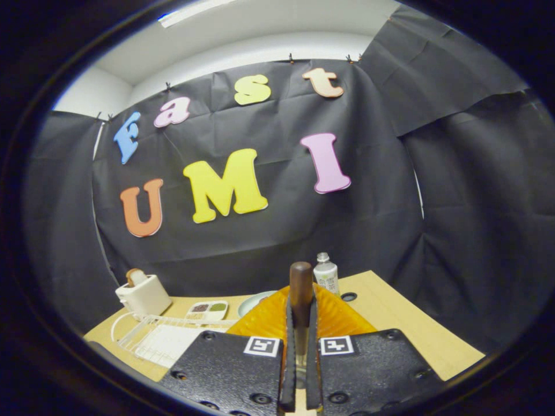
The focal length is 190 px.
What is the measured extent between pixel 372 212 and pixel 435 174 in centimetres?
35.8

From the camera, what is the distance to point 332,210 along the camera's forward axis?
747mm

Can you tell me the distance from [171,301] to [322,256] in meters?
0.665

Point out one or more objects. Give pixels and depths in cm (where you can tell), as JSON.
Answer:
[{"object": "white wire dish rack", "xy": [158, 338]}, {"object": "orange ribbed basket", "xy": [269, 320], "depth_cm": 8.5}, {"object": "white toaster", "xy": [144, 296]}, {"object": "wooden table", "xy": [418, 335]}, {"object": "spoon", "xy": [300, 286]}, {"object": "small bottle", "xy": [326, 274], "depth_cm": 40.7}]

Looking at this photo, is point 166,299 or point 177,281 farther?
point 177,281

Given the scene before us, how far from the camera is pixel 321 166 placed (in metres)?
0.750

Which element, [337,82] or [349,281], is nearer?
[349,281]

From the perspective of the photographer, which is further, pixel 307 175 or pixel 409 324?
pixel 307 175

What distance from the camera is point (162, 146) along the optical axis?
0.764m

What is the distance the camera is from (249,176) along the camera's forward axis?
30.19 inches

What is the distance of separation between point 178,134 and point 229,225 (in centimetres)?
58.4

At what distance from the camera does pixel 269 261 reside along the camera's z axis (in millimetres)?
747

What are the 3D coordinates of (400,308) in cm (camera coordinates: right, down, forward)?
(30.8, 30.3, 33.0)

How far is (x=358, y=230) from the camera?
2.420 feet

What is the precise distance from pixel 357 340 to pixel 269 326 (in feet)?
0.152

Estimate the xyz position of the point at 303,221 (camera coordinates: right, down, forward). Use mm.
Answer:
(103, 63, 748)

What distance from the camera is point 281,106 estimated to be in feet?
2.553

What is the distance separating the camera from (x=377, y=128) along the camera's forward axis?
737mm
